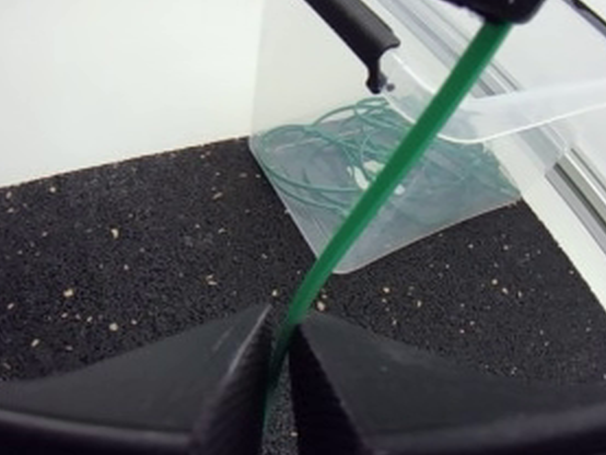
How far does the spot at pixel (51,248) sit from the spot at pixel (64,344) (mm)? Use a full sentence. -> A string stretched from the spot at pixel (64,344) to the spot at pixel (51,248) would measure 68 mm.
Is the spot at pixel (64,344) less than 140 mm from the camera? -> Nope.
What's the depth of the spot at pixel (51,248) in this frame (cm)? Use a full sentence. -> The estimated depth of the spot at pixel (51,248) from the camera is 29.3 cm.
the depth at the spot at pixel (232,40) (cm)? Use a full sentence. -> The distance between the lens and the spot at pixel (232,40) is 49.4 cm.
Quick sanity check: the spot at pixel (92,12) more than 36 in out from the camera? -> Nope.
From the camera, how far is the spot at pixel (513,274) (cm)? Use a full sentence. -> From where the picture was taken, the spot at pixel (513,274) is about 38.8 cm away.
